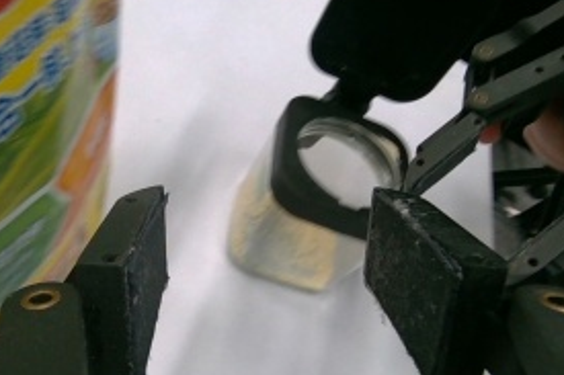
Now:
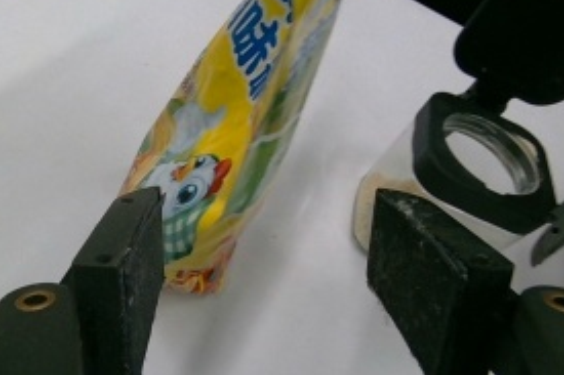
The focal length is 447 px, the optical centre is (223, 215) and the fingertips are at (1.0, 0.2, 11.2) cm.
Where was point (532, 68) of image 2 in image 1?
[390, 64]
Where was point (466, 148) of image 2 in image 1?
[332, 153]
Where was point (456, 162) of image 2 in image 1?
[308, 178]
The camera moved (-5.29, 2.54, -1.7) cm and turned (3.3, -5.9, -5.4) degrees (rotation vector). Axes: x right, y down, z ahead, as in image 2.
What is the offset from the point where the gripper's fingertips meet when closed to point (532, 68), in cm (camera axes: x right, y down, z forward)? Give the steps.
Same point in image 1: (390, 64)
Lens distortion: small
With the camera's turn undone = (390, 64) rotated by (-3.3, 5.9, 5.4) degrees = (454, 105)
Parallax in x = 454 - 532 = -78 px
Pixels from centre = 454 - 223 = 231 px
Depth = (focal length × move right - pixels from centre × move ahead) / parallax = (447 × (-5.29) - 231 × (-1.7)) / (-78) = (-2364.63 - (-392.7)) / (-78) = -1971.93 / (-78) = 25.3 cm
Right of the camera ≈ 17.7 cm
Down from the camera ≈ -8.4 cm
From the fingertips = (right, down, depth) - fingertips = (17.7, -8.4, 25.3) - (1.0, 0.2, 11.2) = (16.7, -8.6, 14.1) cm
Between the fingers? no
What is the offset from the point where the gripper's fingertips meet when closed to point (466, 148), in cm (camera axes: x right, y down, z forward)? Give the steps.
Same point in image 1: (332, 153)
Lens distortion: small
With the camera's turn undone = (332, 153) rotated by (-3.3, 5.9, 5.4) degrees = (386, 190)
Parallax in x = 386 - 466 = -80 px
Pixels from centre = 386 - 223 = 163 px
Depth = (focal length × move right - pixels from centre × move ahead) / parallax = (447 × (-5.29) - 163 × (-1.7)) / (-80) = (-2364.63 - (-277.1)) / (-80) = -2087.53 / (-80) = 26.1 cm
Right of the camera ≈ 14.4 cm
Down from the camera ≈ -3.9 cm
From the fingertips = (right, down, depth) - fingertips = (14.4, -3.9, 26.1) - (1.0, 0.2, 11.2) = (13.4, -4.1, 14.9) cm
Between the fingers? no
